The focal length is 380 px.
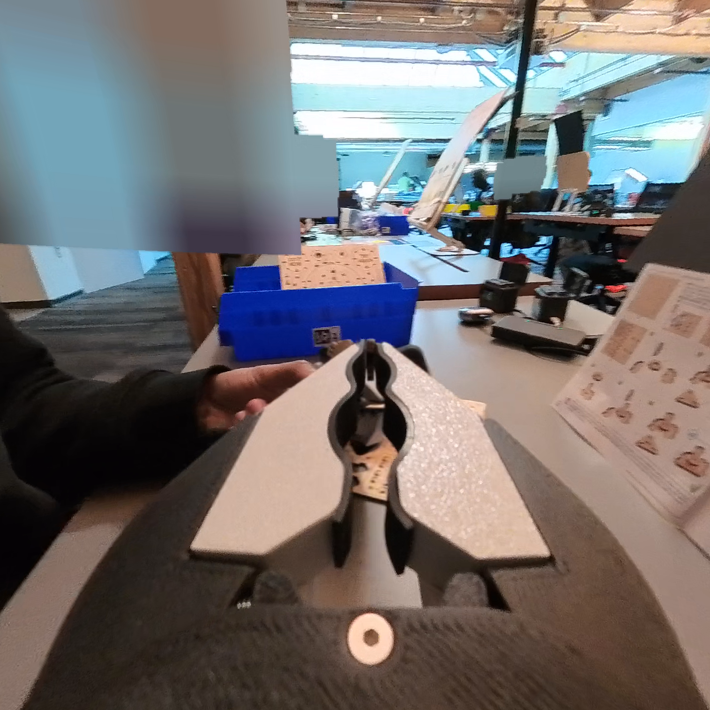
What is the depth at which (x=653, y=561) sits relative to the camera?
23.0cm

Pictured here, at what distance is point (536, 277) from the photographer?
93.4 cm

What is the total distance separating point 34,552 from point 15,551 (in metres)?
0.014

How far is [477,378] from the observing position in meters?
0.484

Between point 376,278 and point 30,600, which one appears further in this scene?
point 376,278

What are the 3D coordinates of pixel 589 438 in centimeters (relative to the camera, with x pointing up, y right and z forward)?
(-8.1, 22.8, 35.0)

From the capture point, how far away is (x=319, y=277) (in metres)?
0.695

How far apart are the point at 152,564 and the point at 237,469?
0.022 m

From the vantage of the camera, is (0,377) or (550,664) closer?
(550,664)

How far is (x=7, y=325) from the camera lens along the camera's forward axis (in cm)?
36.1

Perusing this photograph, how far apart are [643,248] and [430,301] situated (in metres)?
0.479

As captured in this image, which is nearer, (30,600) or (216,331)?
(30,600)

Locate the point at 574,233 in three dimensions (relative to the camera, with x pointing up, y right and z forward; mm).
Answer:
(794, 1453, 2462)

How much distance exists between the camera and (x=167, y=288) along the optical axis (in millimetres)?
4253

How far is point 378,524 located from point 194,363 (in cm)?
39.0

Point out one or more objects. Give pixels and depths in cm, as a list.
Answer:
- grey counter [507,366]: 51.8 cm
- illustrated sheet [701,391]: 27.0 cm
- laser-cut wooden sheet [332,269]: 70.4 cm
- dark sleeve [143,416]: 30.7 cm

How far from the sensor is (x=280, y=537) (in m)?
0.065

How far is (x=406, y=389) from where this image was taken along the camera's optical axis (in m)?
0.103
